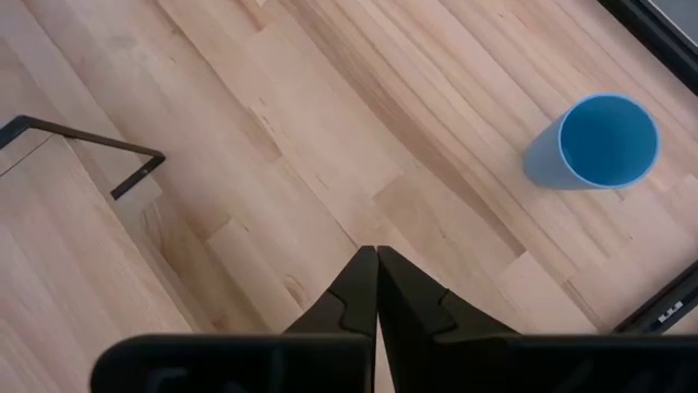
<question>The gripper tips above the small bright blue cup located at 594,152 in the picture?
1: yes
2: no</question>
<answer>2: no</answer>
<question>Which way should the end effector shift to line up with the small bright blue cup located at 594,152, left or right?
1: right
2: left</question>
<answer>1: right</answer>
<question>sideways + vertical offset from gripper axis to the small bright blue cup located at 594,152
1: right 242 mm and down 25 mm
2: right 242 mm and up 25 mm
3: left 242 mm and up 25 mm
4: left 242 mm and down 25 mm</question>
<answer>1: right 242 mm and down 25 mm</answer>
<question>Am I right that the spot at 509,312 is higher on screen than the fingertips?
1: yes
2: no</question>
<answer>2: no</answer>
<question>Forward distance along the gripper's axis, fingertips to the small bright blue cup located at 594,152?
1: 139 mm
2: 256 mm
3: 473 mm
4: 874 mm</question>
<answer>2: 256 mm</answer>
